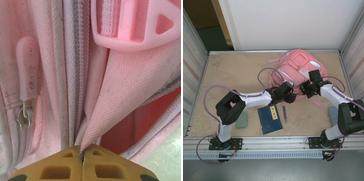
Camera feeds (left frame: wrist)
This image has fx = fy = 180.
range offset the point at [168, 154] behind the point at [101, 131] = 7.3 centimetres
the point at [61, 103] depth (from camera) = 9.3 centimetres
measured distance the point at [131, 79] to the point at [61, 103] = 3.7 centimetres
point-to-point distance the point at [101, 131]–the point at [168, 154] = 10.2 centimetres
